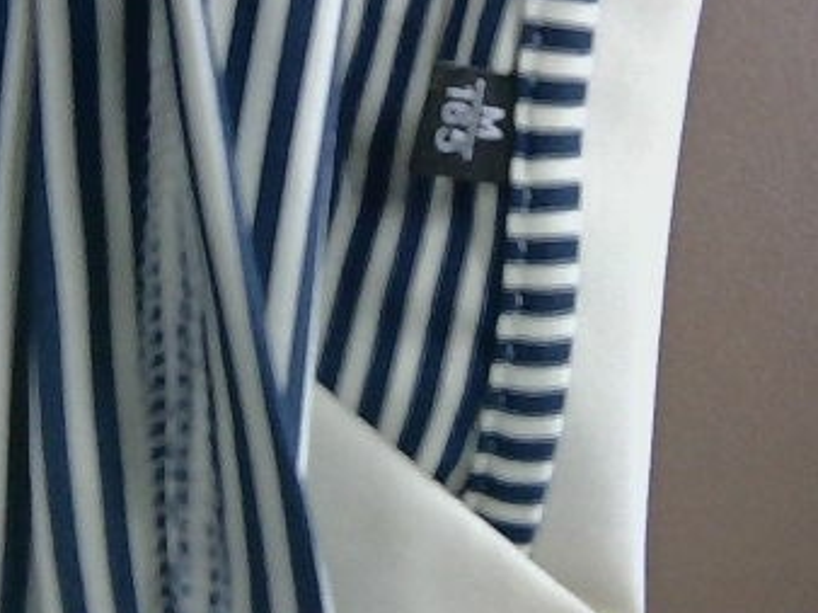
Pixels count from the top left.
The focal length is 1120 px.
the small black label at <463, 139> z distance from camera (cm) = 13.9
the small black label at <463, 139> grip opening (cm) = 1.1
